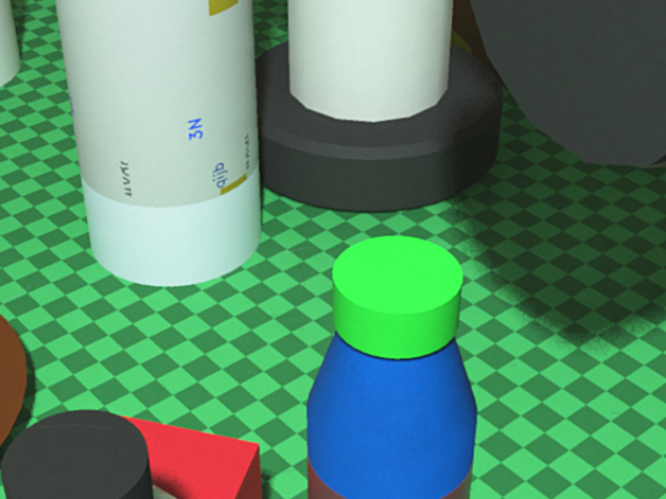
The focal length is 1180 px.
Please report the distance between the lens and the bottle at (x=391, y=414).
A: 6.8 cm
B: 13.7 cm
C: 27.5 cm
D: 3.4 cm
Answer:
C
Distance between the bottle at (x=391, y=414) and the spot at (x=29, y=460) please
A: 0.8 cm
B: 8.4 cm
C: 3.9 cm
D: 1.8 cm
Answer:
B
Can you tell how far the spot at (x=29, y=460) is from the camera?
A: 12.1 cm
B: 24.0 cm
C: 95.2 cm
D: 47.8 cm
Answer:
B
What depth does the camera see the spot at (x=189, y=190) at?
A: 46.9 cm
B: 69.2 cm
Answer:
A
